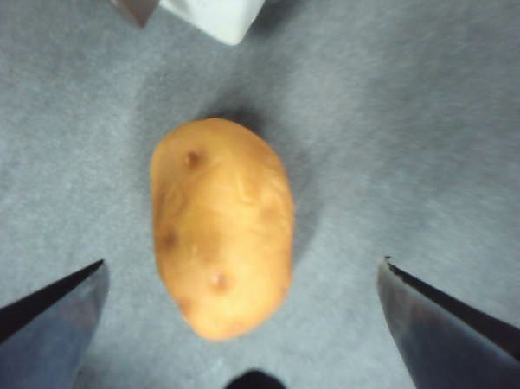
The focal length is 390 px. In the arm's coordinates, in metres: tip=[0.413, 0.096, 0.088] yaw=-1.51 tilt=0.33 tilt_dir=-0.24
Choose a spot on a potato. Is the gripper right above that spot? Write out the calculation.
Potato: pixel (222, 200)
Where the gripper would land: (246, 263)
Gap right in the image ~ -0.009 m
Gap up in the image ~ 0.023 m
Image right, in the arm's axes = (cos(yaw), sin(yaw)) = (cos(-1.51), sin(-1.51)) = (0.061, -0.998)
Image up, in the arm's axes = (-sin(yaw), cos(yaw)) = (0.998, 0.061)
Move = gap right * image right + gap up * image up = -0.009 * (0.061, -0.998) + 0.023 * (0.998, 0.061) = (0.022, 0.010) m
New position = tip + move = (0.413, 0.096) + (0.022, 0.010) = (0.435, 0.106) m
Length of the move = sqrt(0.022**2 + 0.010**2) = 0.024 m
Lined up (within 0.02 m)? 0.024 >= 0.02, so no
